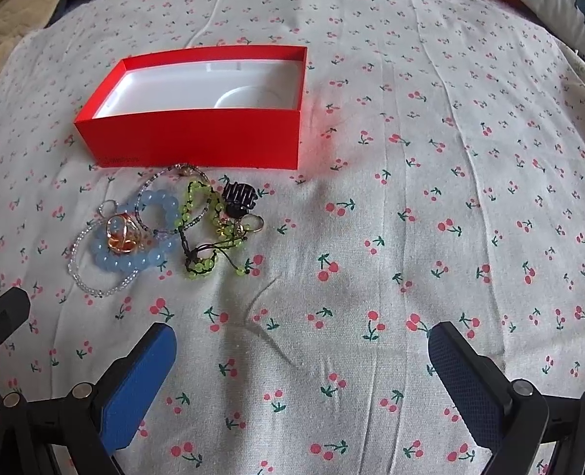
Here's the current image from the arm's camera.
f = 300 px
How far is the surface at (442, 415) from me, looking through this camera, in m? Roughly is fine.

approximately 0.13 m

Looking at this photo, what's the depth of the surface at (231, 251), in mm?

approximately 191 mm

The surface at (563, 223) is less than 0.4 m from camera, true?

yes

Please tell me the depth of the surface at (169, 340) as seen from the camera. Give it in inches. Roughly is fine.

approximately 4 in

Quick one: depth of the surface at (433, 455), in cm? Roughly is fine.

approximately 12 cm

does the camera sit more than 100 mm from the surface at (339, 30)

yes

